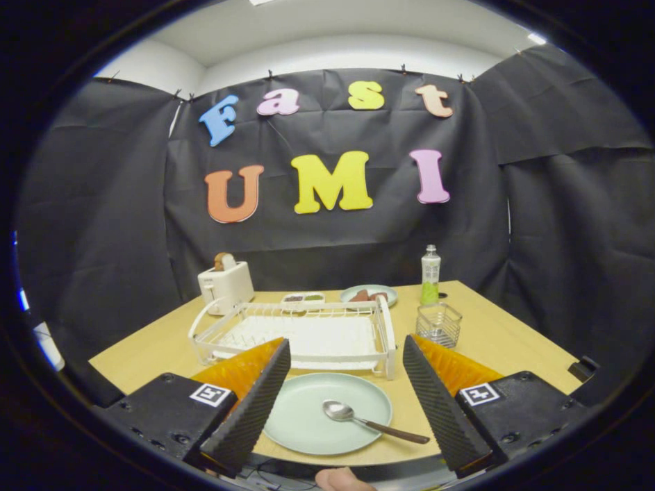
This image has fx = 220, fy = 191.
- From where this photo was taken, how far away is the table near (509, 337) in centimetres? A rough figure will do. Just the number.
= 34
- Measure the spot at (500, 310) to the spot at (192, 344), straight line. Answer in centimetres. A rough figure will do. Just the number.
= 80
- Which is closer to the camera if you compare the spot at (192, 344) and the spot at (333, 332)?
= spot at (192, 344)
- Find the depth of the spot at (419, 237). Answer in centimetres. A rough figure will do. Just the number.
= 95
